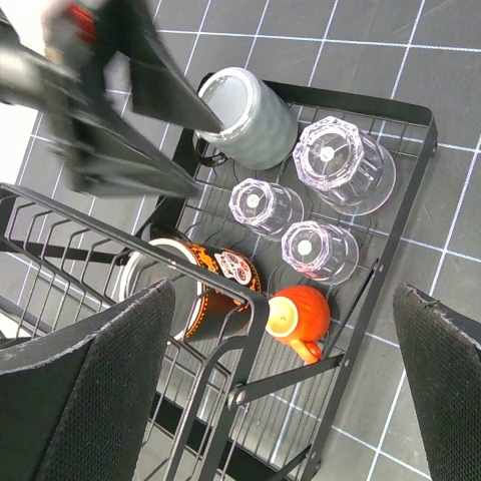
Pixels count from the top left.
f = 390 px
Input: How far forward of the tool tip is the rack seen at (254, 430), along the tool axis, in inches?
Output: 1.6 in
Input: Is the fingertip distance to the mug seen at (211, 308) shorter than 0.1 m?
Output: No
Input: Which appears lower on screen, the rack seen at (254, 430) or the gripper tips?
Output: The rack seen at (254, 430)
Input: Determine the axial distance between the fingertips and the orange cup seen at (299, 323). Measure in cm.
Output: 9.7 cm
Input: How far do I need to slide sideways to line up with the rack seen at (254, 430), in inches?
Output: 1.6 in to the left
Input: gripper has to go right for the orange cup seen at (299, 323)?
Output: Yes
